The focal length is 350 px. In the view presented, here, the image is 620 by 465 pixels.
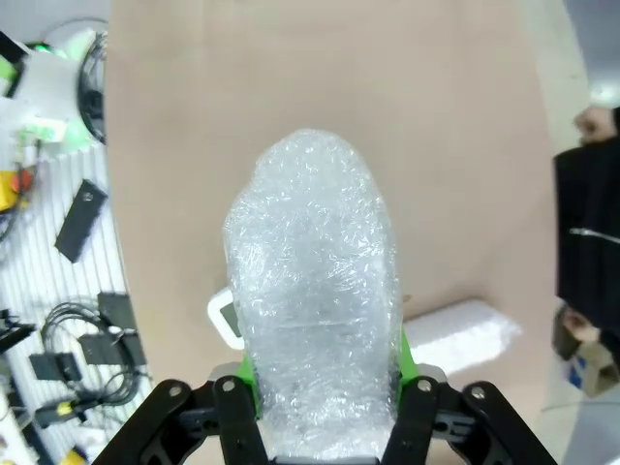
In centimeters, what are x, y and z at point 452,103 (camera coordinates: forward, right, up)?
(39.2, 17.8, 17.1)

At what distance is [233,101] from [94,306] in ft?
1.551

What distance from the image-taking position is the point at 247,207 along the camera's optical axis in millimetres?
107

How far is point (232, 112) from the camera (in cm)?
39.6

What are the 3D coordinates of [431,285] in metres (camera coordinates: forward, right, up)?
(0.423, 0.152, -0.056)

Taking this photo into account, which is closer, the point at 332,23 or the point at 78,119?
the point at 332,23

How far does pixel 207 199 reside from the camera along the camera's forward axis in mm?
410

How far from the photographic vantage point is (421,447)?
2.99 inches

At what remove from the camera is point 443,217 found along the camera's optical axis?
1.349 feet

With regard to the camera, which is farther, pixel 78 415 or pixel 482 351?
pixel 78 415

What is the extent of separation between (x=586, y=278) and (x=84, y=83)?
912 millimetres

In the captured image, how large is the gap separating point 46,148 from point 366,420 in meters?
0.702

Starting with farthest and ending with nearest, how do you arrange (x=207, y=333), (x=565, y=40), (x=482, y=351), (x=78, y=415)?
(x=565, y=40)
(x=78, y=415)
(x=207, y=333)
(x=482, y=351)

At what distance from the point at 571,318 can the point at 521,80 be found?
0.457m

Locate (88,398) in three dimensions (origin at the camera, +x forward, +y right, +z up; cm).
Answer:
(59.1, -47.1, -33.6)

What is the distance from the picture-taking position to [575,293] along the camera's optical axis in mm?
483

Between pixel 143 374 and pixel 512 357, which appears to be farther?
pixel 143 374

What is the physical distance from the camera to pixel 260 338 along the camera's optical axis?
11.0 centimetres

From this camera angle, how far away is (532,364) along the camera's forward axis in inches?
17.31

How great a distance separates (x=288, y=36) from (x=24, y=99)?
0.413 metres

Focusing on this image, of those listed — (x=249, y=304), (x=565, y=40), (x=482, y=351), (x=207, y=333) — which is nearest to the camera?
(x=249, y=304)

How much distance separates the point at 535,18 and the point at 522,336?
5.107 feet

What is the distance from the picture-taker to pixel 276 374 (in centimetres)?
11.2
